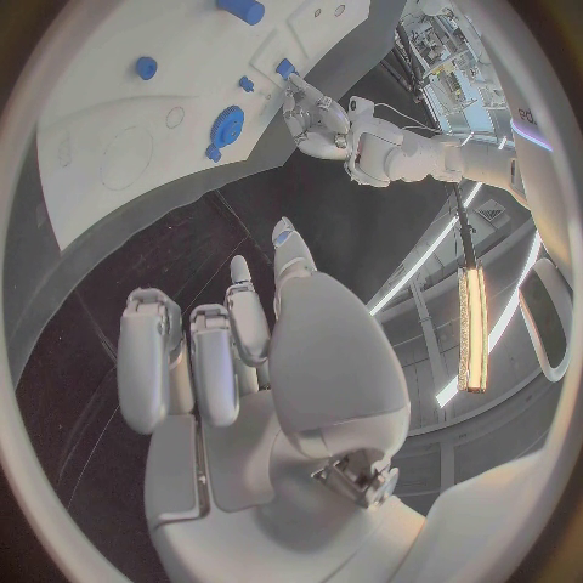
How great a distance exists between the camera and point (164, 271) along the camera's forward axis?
0.604 meters

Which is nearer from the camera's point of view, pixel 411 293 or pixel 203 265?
pixel 203 265

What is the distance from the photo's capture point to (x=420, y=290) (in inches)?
89.73

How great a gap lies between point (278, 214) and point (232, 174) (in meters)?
0.615

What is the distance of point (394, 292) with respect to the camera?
2.173m

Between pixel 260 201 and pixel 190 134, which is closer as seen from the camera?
pixel 190 134

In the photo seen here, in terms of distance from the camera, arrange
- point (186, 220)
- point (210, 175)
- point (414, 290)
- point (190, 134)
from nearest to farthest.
point (190, 134), point (210, 175), point (186, 220), point (414, 290)

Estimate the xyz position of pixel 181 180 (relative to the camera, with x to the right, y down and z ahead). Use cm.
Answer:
(-17.6, -15.0, 21.9)

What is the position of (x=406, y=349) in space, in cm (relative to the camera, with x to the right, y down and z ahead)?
(209.6, 80.4, 232.8)

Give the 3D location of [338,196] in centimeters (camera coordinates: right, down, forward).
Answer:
(34.0, -49.6, 96.2)

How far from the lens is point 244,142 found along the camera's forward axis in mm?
296

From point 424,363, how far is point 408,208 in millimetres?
2309

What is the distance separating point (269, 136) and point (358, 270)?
1.069 metres

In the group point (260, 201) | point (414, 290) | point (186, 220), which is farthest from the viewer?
point (414, 290)

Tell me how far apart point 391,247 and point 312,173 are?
794 millimetres

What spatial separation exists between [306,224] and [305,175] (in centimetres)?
25.2

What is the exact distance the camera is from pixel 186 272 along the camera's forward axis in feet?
2.255

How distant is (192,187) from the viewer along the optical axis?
0.870 ft

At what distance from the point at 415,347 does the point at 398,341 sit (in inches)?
13.06

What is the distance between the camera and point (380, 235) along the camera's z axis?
1.101 meters

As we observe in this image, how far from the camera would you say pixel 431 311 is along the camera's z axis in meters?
2.199

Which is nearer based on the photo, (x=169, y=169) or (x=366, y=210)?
(x=169, y=169)

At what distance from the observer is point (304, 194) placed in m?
0.945
